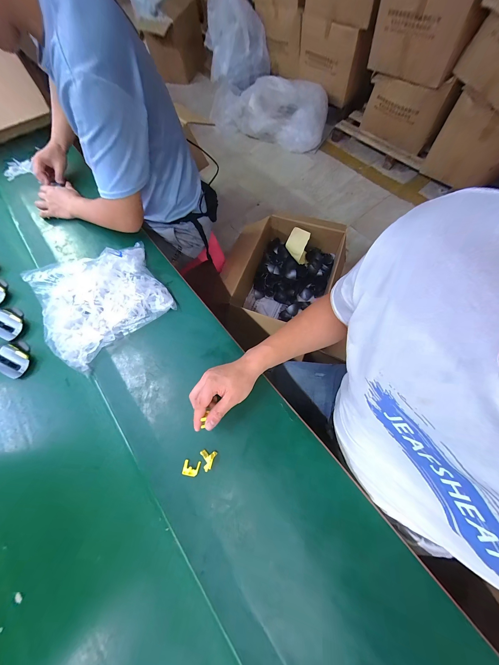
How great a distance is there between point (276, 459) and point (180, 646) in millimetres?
334

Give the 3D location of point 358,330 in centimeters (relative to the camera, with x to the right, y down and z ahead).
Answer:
(14.4, -0.2, 29.8)

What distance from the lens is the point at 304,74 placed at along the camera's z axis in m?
1.603

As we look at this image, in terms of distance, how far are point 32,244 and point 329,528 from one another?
102.9cm

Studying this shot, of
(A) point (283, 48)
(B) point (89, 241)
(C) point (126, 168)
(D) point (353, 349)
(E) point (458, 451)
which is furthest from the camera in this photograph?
(A) point (283, 48)

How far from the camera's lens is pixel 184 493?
423 millimetres

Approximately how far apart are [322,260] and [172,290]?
2.483 ft

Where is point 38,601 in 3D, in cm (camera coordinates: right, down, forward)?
(-36.8, 46.8, 39.3)

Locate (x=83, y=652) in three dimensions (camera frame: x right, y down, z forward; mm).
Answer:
(-264, 510, 360)

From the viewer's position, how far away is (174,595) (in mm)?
425

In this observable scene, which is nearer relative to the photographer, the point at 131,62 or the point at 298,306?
the point at 131,62

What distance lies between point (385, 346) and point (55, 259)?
2.732 feet

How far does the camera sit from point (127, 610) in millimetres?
399

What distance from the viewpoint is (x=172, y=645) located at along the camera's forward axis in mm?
380

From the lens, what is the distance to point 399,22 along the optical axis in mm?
895

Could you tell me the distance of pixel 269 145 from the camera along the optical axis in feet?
5.367

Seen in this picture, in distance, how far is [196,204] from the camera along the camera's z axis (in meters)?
0.788

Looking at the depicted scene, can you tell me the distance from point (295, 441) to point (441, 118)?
1.648 m

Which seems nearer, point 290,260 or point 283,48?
point 290,260

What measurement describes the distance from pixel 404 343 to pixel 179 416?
422 millimetres

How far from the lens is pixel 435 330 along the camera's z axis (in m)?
0.207

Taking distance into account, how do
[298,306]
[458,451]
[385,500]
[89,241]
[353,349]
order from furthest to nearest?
1. [298,306]
2. [89,241]
3. [385,500]
4. [353,349]
5. [458,451]

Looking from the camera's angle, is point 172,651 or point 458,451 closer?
point 458,451
